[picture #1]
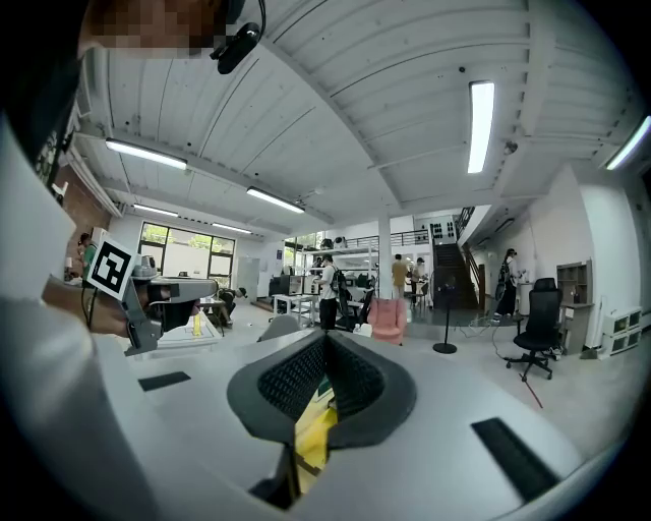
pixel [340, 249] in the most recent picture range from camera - 3.51 m.
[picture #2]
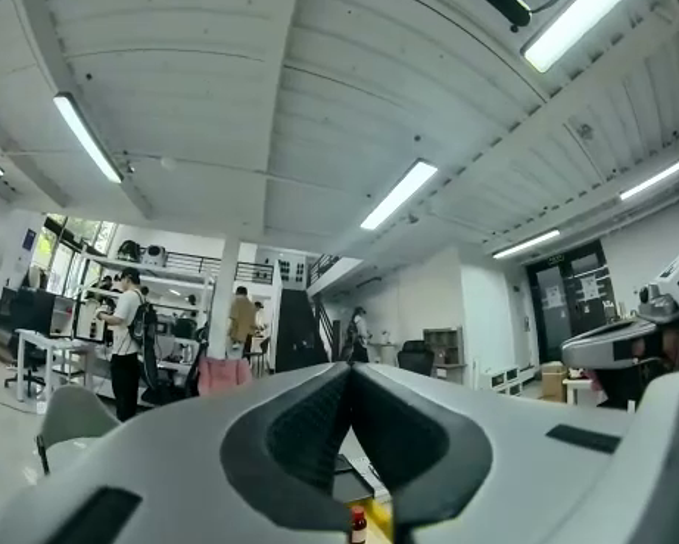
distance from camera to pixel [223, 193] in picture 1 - 2.96 m.
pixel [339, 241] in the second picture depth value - 3.93 m.
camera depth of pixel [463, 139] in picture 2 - 1.68 m.
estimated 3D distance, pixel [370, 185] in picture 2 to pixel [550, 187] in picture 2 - 2.40 m.
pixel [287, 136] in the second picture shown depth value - 1.80 m.
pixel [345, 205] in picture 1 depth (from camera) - 3.51 m.
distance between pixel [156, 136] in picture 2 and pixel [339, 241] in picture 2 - 3.04 m.
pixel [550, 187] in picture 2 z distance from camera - 2.08 m.
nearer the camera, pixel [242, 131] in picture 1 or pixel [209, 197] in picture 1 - Pixel [242, 131] in picture 1.
